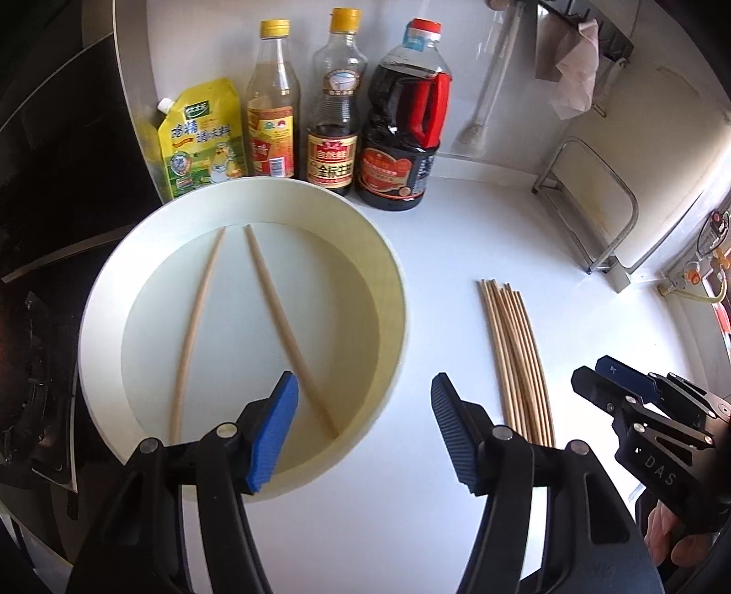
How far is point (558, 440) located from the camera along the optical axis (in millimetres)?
230

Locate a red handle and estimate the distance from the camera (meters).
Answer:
[437,114], 0.244 meters

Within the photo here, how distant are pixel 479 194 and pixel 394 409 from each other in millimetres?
383

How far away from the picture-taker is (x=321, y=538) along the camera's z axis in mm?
168

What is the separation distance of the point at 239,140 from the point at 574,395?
21.36 inches

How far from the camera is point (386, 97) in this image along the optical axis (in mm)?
238

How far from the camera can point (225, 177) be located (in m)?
0.33

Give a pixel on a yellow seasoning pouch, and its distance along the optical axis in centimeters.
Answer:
[201,137], 28.2 centimeters

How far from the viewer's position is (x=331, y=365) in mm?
226

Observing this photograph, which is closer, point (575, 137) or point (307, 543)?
point (307, 543)

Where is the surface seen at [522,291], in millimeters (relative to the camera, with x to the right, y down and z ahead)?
(208, -20, 329)

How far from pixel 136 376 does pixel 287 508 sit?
7.06 inches

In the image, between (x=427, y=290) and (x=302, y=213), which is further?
(x=427, y=290)

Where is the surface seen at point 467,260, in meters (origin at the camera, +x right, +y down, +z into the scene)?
(0.132, -0.059, 0.340)

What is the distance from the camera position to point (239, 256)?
0.881 feet

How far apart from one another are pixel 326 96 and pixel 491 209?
1.019 feet

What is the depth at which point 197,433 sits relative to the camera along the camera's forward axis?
179 mm

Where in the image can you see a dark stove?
(55, 192)

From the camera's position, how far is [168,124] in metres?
0.24

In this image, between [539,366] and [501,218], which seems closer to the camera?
[539,366]

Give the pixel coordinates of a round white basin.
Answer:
[393, 293]
